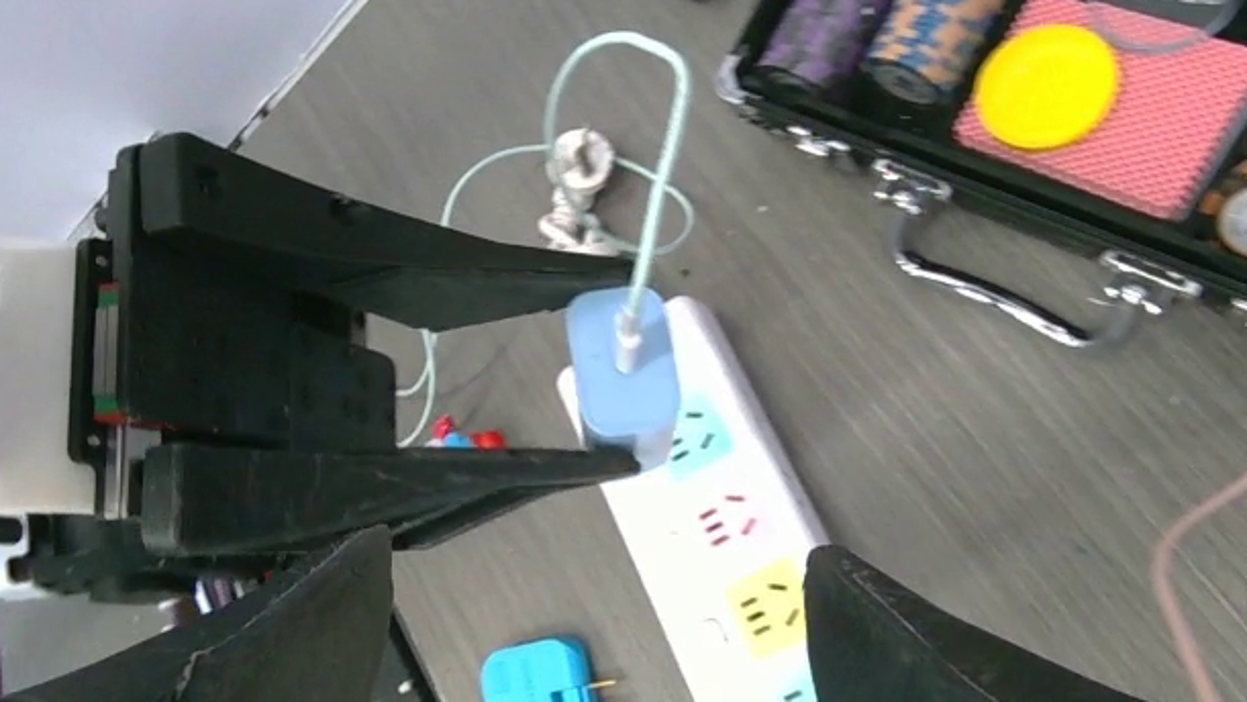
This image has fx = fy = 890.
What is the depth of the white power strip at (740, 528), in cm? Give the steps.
Physical size ≈ 8.1 cm
Edges: (640, 573), (806, 500)
Size in pixels = √((806 - 640)² + (573 - 500)²) = 181 px
Depth = focal length × physical size / size in pixels = 890 × 8.1 / 181 = 39.8 cm
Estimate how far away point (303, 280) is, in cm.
21.8
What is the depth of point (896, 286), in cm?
38.6
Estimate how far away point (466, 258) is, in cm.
22.5
